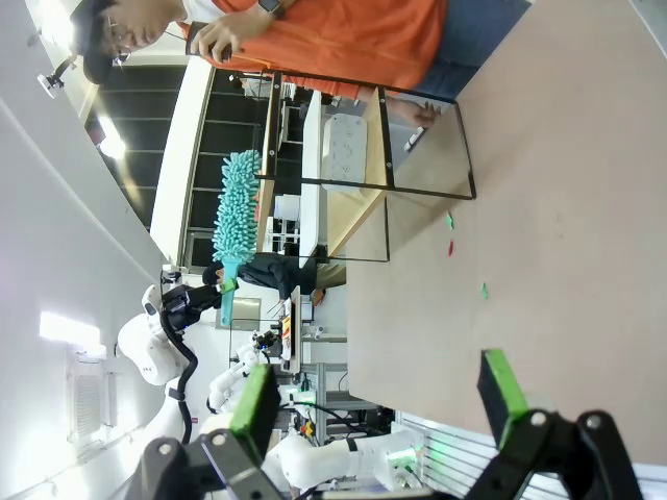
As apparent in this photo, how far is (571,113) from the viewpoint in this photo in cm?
35.7

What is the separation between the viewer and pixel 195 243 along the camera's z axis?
5295 mm

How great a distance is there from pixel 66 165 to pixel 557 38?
291.4 centimetres

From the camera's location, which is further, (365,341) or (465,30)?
(365,341)

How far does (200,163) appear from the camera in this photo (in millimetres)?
5257

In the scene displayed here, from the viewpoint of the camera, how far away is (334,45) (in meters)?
0.67

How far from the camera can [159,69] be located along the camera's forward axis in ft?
16.49

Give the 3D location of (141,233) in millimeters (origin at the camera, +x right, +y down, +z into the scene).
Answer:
(-2257, -337, 4245)

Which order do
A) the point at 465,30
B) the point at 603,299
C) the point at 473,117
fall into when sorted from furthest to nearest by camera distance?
the point at 465,30
the point at 473,117
the point at 603,299

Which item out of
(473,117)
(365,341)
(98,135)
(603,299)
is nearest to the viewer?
(603,299)

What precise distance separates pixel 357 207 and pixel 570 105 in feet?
1.34

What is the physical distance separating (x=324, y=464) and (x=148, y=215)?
489.5 cm

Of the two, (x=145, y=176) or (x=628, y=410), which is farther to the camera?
(x=145, y=176)

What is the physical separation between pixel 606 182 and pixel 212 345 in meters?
5.83

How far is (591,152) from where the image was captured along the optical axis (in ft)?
1.09

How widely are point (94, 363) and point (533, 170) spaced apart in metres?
3.68

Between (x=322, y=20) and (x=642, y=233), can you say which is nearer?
(x=642, y=233)

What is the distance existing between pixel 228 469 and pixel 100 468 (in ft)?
13.16

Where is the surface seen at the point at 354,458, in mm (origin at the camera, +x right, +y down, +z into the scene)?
(74, 523, 914)

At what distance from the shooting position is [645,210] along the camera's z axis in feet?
0.87

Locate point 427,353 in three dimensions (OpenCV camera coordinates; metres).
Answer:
(0.196, 0.179, 0.706)

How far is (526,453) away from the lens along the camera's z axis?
0.275 feet

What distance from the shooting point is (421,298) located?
754mm
